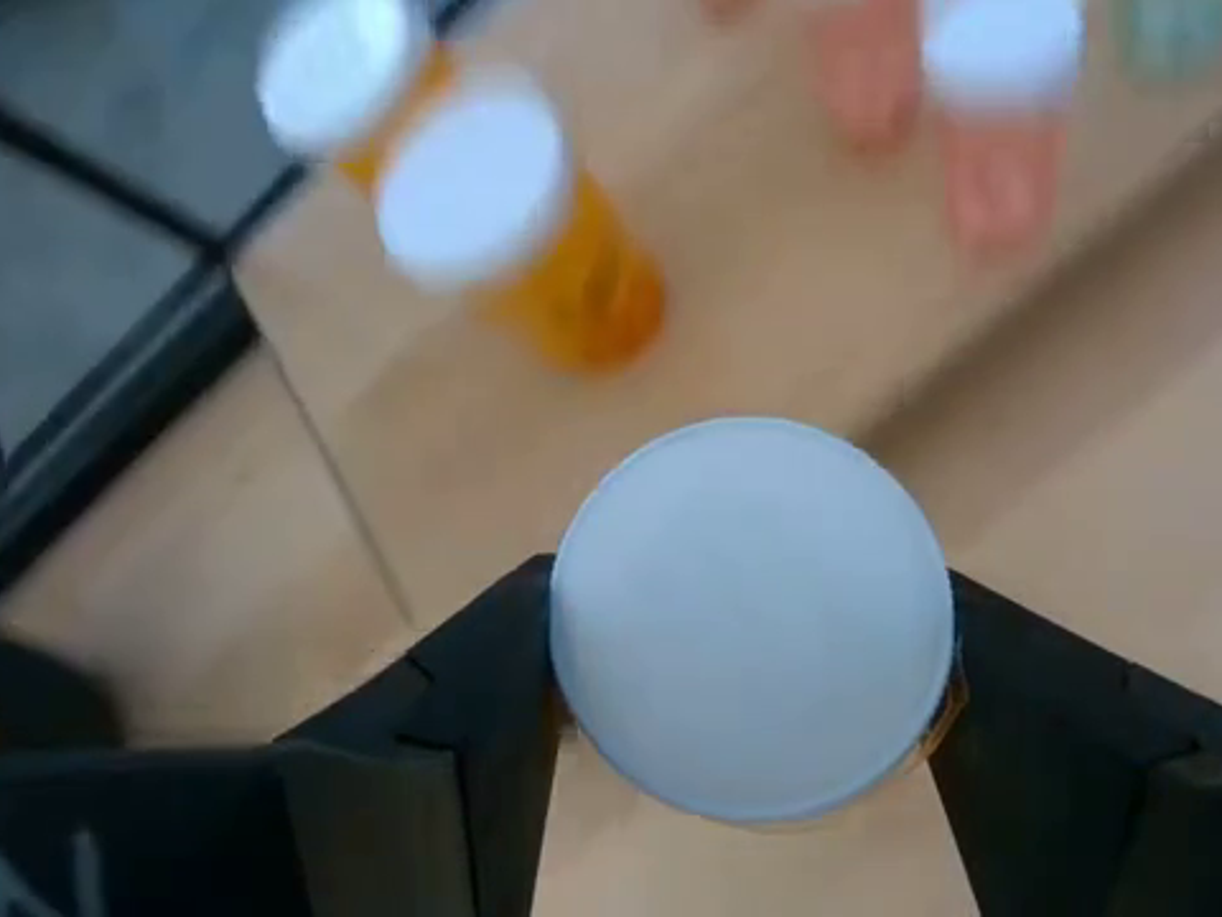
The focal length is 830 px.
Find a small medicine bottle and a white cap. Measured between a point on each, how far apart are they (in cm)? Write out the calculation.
Small medicine bottle: pixel (497, 220), depth ~ 16.3 cm
White cap: pixel (752, 599), depth ~ 8.9 cm
Offset in the image plane ~ 7.6 cm
Depth offset = 16.3 - 8.9 = 7.4 cm
Total distance = sqrt(offset in the image plane**2 + depth offset**2) = sqrt(7.6**2 + 7.4**2) = 10.6 cm
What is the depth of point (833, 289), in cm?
20.6
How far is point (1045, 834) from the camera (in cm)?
7.4
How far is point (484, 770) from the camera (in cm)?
7.0
